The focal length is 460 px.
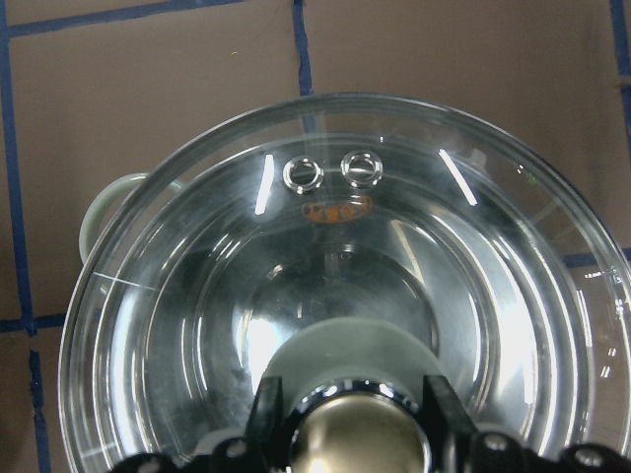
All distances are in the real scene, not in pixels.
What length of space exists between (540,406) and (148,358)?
199 millimetres

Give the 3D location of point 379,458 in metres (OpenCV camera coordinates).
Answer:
(0.018, 0.065, 0.134)

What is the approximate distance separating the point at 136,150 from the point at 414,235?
234 millimetres

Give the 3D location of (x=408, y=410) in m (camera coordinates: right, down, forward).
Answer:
(0.028, 0.053, 0.141)

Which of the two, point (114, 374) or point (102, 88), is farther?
point (102, 88)

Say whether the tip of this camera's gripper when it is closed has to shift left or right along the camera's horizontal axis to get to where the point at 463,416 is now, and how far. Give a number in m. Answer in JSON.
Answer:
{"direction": "right", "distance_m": 0.028}

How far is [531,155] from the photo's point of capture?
20.8 cm

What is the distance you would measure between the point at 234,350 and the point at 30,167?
0.238 m

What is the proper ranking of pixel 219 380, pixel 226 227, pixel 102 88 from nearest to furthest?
pixel 226 227 < pixel 219 380 < pixel 102 88

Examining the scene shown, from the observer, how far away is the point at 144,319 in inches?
9.14

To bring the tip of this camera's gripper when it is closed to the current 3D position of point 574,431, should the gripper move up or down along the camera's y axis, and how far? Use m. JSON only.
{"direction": "down", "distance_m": 0.033}

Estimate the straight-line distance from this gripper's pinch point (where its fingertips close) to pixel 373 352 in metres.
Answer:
0.019

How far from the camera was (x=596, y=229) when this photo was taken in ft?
0.664

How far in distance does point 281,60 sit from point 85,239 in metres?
0.209

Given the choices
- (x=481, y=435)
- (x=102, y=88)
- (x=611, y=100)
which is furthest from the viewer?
(x=102, y=88)

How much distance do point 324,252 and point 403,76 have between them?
0.534 feet

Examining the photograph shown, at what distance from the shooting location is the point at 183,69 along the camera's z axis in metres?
0.365

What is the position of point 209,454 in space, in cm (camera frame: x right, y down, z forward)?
(-2.6, 5.2, 11.0)

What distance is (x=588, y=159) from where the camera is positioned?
0.345 metres

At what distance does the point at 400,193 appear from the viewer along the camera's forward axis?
24.2cm

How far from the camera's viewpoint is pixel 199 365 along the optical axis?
0.870 feet

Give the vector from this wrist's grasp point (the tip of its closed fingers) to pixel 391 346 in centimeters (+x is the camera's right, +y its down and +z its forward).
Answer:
(1.6, -1.7, 1.0)

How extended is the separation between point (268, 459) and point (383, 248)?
178 millimetres

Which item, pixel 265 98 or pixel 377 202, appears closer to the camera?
pixel 377 202

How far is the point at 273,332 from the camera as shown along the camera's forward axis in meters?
0.291

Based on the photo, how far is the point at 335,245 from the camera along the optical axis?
28.3cm

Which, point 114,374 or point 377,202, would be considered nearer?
point 114,374
